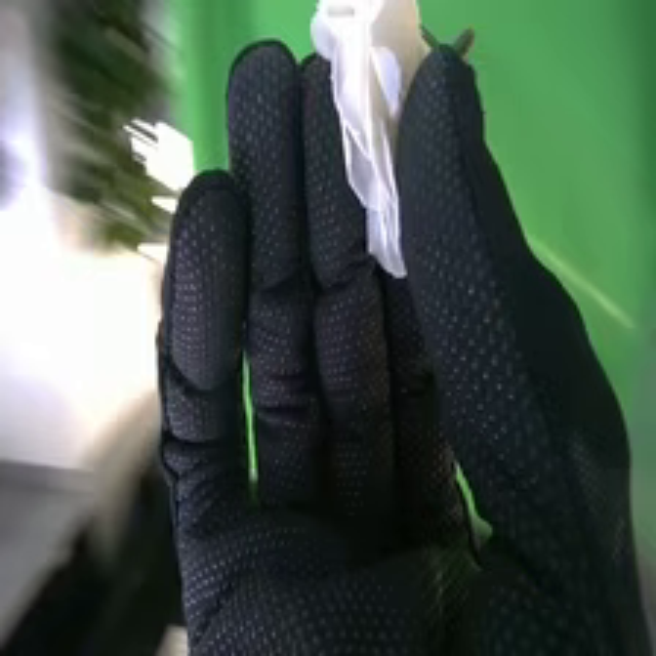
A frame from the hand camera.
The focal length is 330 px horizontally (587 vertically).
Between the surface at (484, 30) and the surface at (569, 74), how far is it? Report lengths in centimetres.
27.7 cm

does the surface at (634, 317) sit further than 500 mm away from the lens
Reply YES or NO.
YES

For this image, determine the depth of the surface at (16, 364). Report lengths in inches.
96.9 in

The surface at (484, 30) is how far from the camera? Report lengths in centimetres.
95.9 cm

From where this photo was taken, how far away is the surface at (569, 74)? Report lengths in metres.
0.986 m

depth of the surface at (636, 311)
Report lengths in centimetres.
114.8 cm

